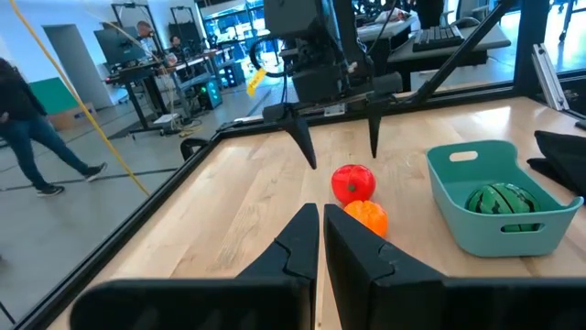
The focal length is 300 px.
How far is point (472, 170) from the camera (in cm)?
39.2
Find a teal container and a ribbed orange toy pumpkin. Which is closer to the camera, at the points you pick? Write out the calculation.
Teal container: at (456, 175), depth ~ 39.8 cm
Ribbed orange toy pumpkin: at (367, 211), depth ~ 33.7 cm
Depths: 33.7 < 39.8
Closer to the camera: ribbed orange toy pumpkin
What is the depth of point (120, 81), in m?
3.63
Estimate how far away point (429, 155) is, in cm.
38.9
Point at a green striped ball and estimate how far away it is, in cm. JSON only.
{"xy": [499, 198], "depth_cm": 28.4}
